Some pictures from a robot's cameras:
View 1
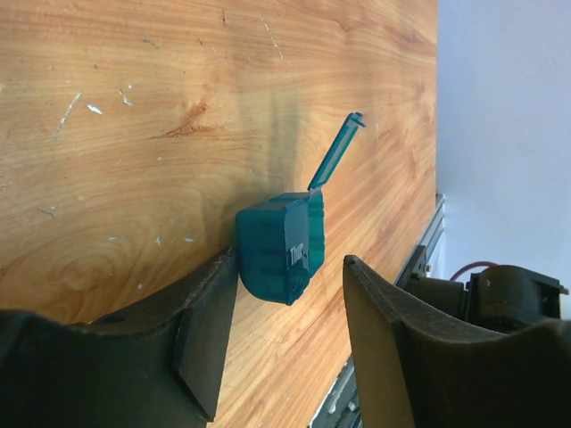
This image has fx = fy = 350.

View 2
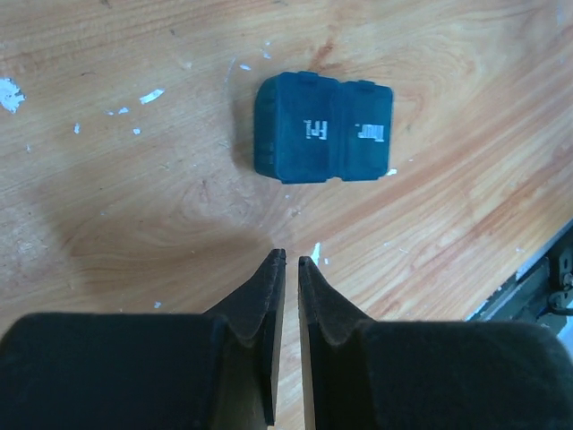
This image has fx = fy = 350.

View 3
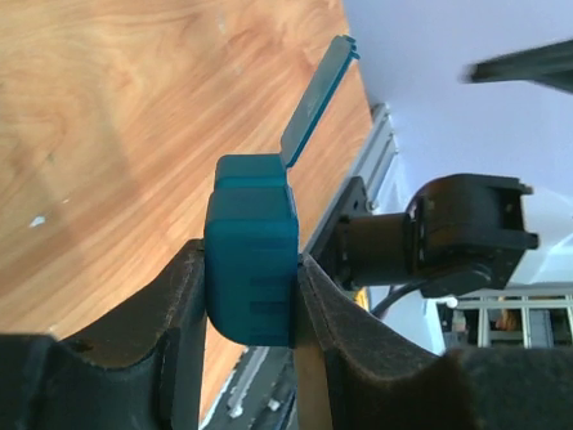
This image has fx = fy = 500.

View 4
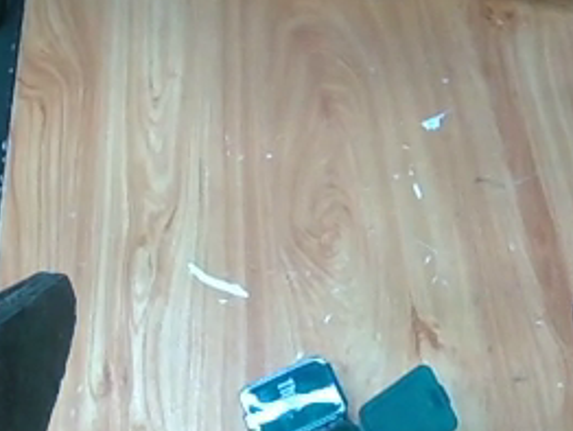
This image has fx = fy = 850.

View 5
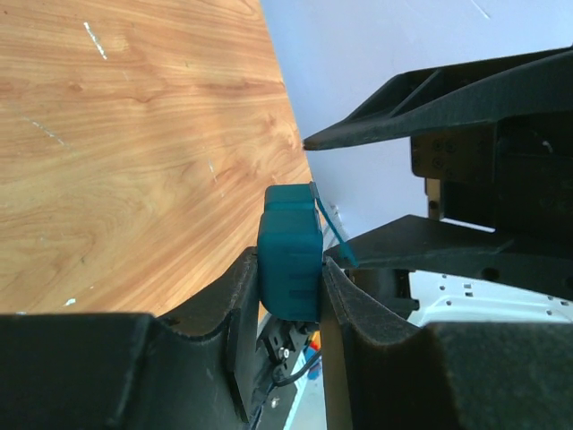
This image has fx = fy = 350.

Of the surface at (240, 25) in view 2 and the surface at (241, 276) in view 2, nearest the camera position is the surface at (240, 25) in view 2.
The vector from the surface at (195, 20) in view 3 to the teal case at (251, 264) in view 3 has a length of 22cm.
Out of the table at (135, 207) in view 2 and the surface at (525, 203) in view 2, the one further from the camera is the surface at (525, 203) in view 2.
